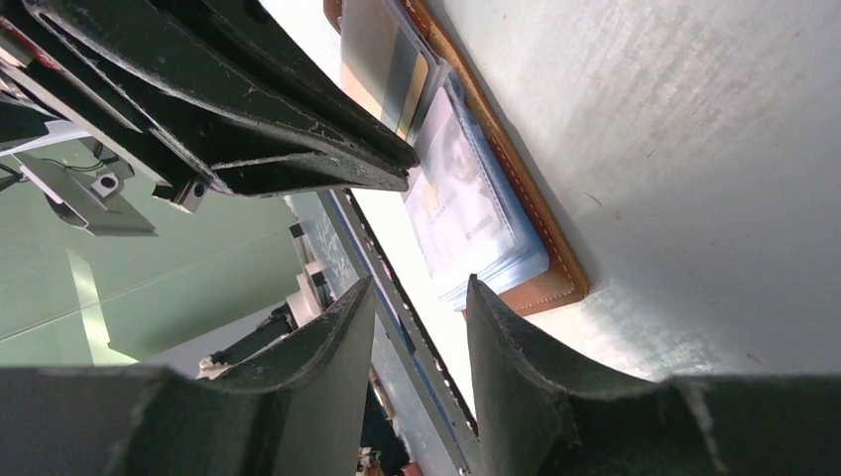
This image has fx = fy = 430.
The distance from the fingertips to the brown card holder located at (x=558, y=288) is 4.6 centimeters.
